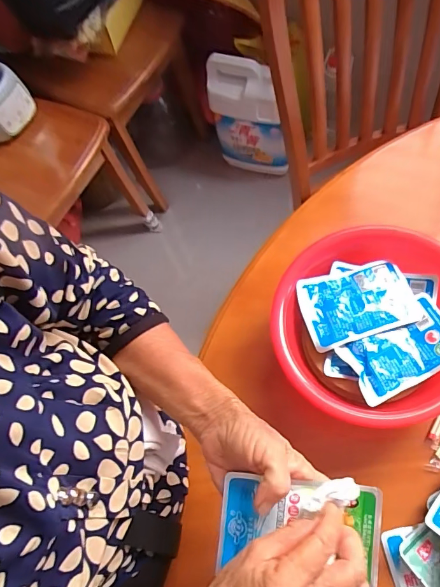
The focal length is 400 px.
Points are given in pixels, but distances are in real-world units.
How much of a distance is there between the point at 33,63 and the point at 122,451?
1253mm

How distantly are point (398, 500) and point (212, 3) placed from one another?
1.439 meters

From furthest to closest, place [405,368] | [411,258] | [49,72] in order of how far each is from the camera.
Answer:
[49,72] → [411,258] → [405,368]

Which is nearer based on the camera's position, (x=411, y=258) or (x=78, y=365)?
(x=78, y=365)

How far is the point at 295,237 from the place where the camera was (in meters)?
0.582

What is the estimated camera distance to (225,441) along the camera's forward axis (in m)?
0.307

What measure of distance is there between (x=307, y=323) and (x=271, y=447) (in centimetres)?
18.9

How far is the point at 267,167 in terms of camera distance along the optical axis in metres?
1.553

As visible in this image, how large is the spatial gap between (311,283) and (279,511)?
0.862ft

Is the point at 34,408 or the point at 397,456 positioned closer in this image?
the point at 34,408

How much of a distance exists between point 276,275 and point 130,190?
96.9 centimetres

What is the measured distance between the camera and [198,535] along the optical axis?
416mm

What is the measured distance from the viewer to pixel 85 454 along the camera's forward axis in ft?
0.935

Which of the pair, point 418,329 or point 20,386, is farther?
point 418,329

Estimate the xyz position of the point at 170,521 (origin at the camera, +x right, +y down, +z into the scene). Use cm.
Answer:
(-4.6, 22.8, 37.6)

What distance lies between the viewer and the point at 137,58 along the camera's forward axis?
4.292 ft

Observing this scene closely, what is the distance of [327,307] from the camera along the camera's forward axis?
17.68 inches

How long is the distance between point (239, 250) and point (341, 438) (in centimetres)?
122.6

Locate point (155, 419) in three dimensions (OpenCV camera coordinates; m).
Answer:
(-0.057, 0.125, 0.383)

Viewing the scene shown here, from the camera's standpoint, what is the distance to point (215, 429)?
12.65 inches

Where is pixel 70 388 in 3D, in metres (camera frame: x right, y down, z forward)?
(-0.100, 0.073, 0.301)

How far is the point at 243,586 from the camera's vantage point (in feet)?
0.755

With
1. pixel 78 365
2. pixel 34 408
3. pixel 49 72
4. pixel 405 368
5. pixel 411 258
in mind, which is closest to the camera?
pixel 34 408
